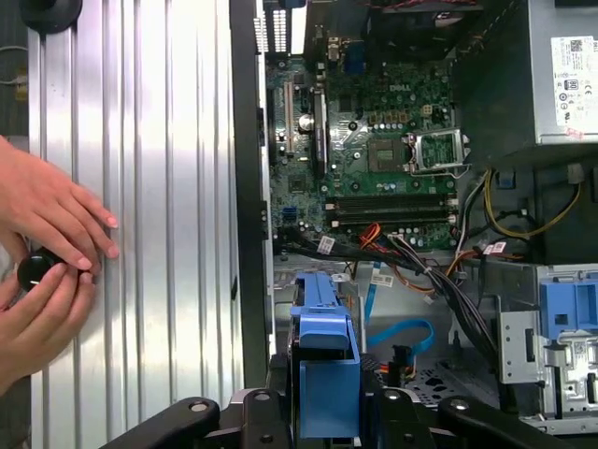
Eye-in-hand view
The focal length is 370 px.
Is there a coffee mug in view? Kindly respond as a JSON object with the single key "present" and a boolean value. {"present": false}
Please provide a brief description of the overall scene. An opened desktop computer case on the right exposes its internal boards, cables and metal housings, while a ribbed silver surface lies to its left. A person's hands hold a dark rounded object at the left edge. Blue and black gripper parts extend into view from the bottom.
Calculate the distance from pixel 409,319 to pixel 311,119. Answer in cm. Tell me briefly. I get 27.8 cm.
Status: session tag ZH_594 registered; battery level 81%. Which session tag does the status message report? ZH_594
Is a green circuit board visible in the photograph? Yes, a green circuit board is visible.
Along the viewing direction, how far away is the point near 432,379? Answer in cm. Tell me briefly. Around 42.9 cm.
